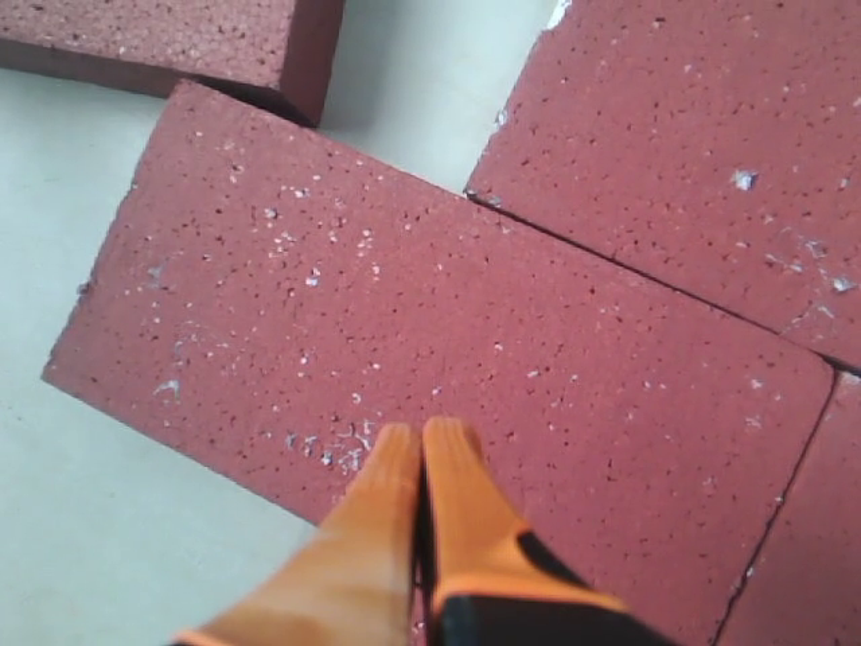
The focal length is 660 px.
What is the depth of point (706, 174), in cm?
20.9
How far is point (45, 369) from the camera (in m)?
0.239
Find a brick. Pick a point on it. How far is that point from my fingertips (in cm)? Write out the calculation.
Where the fingertips would meet: pixel (425, 470), depth ≈ 12.0 cm
Brick: pixel (288, 296), depth ≈ 22.7 cm
Ahead = object depth - fingertip depth = 22.7 - 12.0 = 10.7 cm
Right of the fingertips ≈ -4.7 cm
Down from the fingertips ≈ -3.1 cm
Total distance = sqrt(ahead^2 + right^2 + down^2) = sqrt(10.7^2 + (-4.7)^2 + (-3.1)^2) = 12.1 cm
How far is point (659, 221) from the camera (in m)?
0.211
